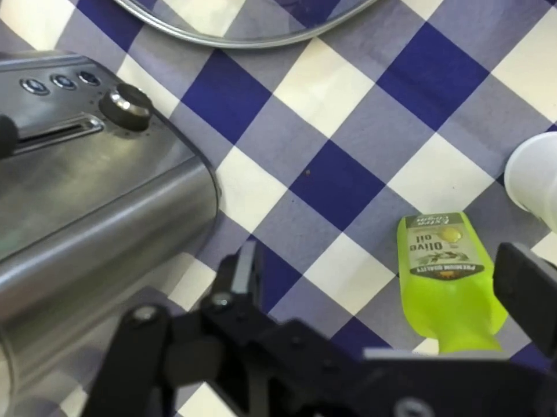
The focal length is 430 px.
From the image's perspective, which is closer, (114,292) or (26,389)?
(26,389)

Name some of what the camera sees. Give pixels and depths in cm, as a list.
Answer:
- bottle (444,272): 17.8 cm

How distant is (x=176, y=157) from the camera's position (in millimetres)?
239

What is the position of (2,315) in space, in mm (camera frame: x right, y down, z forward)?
(-84, 33, 134)

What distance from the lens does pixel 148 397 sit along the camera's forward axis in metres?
0.083

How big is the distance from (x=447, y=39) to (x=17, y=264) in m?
0.221

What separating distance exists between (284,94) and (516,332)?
0.679 feet

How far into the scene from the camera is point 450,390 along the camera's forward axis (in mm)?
86

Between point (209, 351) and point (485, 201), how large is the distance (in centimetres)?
19.4

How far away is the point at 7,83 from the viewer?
19.6 cm

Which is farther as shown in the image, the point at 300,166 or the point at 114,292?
the point at 300,166

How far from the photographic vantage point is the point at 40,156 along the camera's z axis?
0.178m

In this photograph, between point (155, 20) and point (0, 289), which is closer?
point (0, 289)

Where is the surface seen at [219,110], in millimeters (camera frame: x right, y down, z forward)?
(-37, -61, 266)

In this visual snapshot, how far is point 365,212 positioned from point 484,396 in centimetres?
18.1

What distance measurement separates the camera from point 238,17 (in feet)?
0.810

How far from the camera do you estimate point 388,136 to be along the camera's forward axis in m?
0.245

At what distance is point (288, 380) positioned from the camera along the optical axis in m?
0.086
